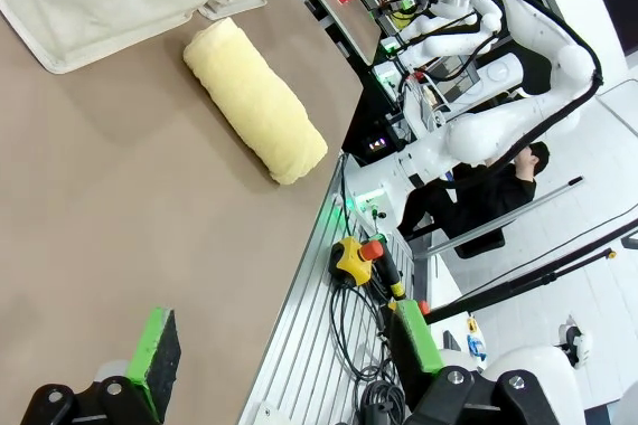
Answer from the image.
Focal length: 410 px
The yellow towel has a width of 82 mm.
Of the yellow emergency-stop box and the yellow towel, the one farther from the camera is the yellow emergency-stop box.
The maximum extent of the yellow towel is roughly 211 mm.
